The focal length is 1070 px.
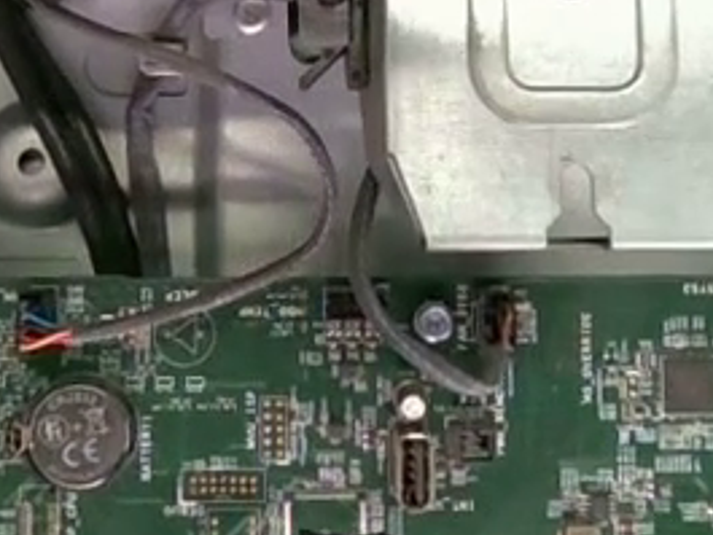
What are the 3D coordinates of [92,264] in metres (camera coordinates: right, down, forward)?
(-0.057, -0.001, 0.230)

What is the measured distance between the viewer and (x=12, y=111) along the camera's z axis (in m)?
0.227

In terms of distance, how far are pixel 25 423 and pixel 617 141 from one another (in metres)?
0.130

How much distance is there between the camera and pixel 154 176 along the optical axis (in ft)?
0.755

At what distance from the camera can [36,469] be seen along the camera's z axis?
214mm

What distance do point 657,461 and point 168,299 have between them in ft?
0.342

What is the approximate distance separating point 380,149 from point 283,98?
9.3 cm

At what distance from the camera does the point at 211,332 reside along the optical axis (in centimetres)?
21.7

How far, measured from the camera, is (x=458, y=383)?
0.720 ft

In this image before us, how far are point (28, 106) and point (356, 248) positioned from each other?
7.7 cm

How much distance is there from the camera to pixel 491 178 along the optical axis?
13.6 cm

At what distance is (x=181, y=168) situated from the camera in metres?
0.230

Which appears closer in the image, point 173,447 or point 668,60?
point 668,60

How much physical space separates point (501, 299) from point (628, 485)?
4.6 cm

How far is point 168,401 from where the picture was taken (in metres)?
0.217

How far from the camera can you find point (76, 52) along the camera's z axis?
0.752 feet

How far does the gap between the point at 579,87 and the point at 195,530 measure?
5.02 inches

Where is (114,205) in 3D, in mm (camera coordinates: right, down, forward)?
(-52, -13, 226)

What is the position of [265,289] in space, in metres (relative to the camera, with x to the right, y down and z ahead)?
(-0.019, 0.004, 0.218)

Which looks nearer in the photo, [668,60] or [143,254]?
[668,60]

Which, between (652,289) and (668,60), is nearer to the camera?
(668,60)
